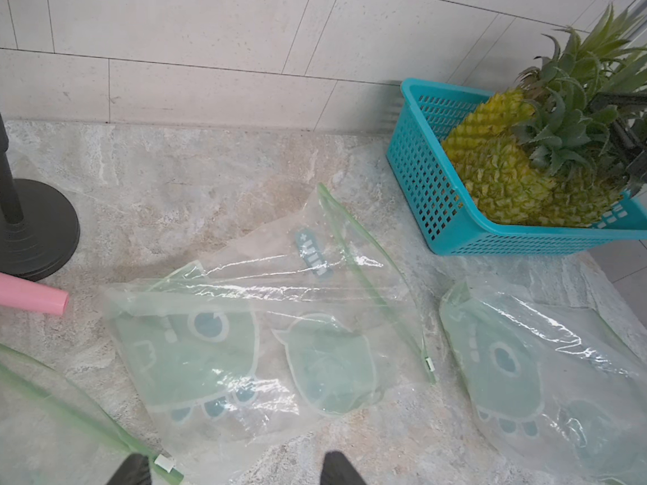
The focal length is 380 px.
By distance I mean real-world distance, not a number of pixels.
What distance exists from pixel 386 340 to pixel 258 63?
14.53 inches

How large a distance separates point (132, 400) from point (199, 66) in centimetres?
38.0

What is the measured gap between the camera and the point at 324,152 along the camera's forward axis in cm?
58.8

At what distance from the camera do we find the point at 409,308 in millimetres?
498

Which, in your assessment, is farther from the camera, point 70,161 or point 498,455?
point 498,455

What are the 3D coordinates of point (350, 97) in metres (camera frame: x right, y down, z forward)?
(0.036, -0.213, 0.622)

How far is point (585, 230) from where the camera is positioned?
57.2 cm

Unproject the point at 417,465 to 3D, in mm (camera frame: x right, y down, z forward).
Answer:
(87, 206, 395)

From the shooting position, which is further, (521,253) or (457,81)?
(457,81)

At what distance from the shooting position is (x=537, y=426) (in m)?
0.492

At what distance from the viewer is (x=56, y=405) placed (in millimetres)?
264

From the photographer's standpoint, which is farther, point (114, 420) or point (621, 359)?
point (621, 359)

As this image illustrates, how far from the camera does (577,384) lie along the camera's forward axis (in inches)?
22.03

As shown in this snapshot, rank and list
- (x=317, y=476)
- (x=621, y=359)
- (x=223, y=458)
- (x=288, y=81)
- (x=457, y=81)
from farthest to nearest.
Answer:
(x=457, y=81) → (x=621, y=359) → (x=288, y=81) → (x=317, y=476) → (x=223, y=458)

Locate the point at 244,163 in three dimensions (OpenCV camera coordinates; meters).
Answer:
(-0.110, -0.099, 0.500)

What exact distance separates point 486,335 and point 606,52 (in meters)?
0.344

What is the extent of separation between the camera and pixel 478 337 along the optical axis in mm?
526

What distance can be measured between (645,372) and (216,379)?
24.16 inches

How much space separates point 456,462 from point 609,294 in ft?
1.445

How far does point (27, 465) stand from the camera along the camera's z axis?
0.236 metres

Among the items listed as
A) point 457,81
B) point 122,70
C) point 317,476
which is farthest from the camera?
point 457,81

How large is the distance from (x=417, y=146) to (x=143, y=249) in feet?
1.293

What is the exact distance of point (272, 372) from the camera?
370mm
